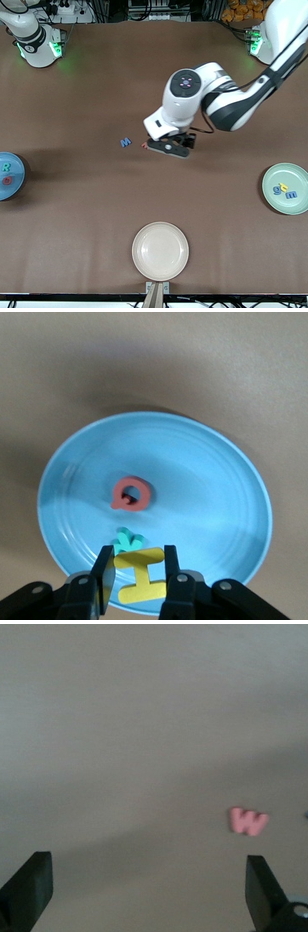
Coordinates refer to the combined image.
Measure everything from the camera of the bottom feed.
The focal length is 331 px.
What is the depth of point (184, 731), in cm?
31.6
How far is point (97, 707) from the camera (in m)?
0.31
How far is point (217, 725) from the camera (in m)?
0.32
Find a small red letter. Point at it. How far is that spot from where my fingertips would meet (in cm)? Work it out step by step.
Where the fingertips would meet: pixel (149, 870), depth ≈ 16.4 cm
Small red letter: pixel (249, 820), depth ≈ 32.1 cm
Forward = object depth − fingertip depth = 32.1 − 16.4 = 15.7 cm
Right of the fingertips ≈ 8.7 cm
Down from the fingertips ≈ 1.1 cm
Distance = √(forward² + right² + down²) = √(15.7² + 8.7² + 1.1²) = 18.0 cm
